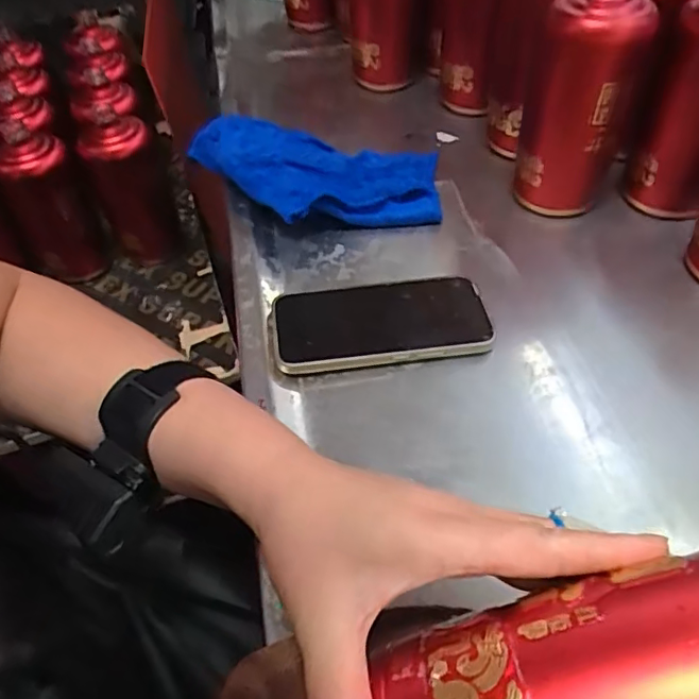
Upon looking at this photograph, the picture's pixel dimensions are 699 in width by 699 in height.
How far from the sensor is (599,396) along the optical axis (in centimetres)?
40.0

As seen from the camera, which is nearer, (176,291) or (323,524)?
(323,524)

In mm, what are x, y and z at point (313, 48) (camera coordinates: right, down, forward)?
(-46, -387, 767)

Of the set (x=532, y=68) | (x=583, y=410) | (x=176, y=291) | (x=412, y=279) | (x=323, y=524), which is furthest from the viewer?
(x=176, y=291)

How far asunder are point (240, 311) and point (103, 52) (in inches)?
19.90

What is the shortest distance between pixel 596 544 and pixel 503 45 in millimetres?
510

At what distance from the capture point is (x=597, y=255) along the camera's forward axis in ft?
1.638

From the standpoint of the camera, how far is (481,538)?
0.723ft

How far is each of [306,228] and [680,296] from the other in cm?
30.4

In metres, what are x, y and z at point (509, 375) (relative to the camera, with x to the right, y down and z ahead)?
(0.109, 0.018, 0.408)

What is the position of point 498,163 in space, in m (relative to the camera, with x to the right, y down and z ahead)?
(0.147, -0.183, 0.587)

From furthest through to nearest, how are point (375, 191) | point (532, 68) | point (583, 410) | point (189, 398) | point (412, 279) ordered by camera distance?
point (532, 68)
point (375, 191)
point (412, 279)
point (583, 410)
point (189, 398)

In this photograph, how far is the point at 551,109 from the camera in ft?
1.908

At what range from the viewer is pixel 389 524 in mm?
227

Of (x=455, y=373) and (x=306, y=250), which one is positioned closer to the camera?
(x=455, y=373)

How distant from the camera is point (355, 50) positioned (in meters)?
0.658

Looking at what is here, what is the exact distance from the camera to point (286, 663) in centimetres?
25.1

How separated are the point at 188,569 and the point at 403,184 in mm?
351

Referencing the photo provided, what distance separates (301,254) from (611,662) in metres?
0.372

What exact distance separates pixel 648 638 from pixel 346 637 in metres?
0.102

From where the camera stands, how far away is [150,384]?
0.306 meters

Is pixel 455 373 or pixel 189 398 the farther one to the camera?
pixel 455 373

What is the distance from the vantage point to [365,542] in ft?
0.738
